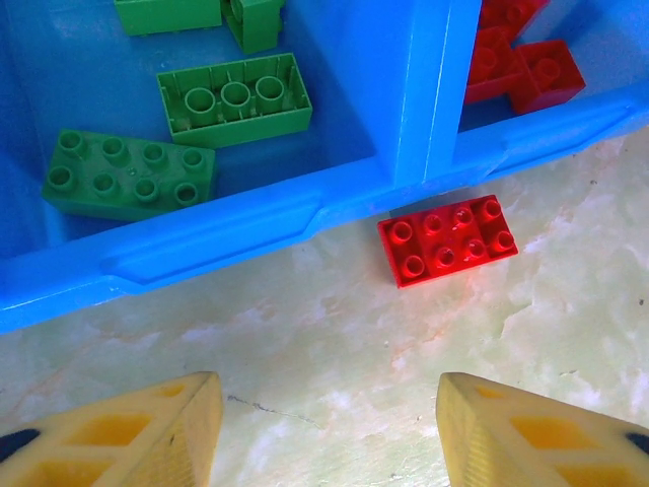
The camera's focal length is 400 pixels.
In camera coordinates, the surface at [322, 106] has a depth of 18.6 centimeters.
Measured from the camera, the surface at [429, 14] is 10.8 centimeters away.
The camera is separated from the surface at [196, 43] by 20.8 centimeters.
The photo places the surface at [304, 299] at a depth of 18.6 centimeters.
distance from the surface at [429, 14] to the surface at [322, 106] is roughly 8.4 centimeters
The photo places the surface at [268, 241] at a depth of 15.7 centimeters.
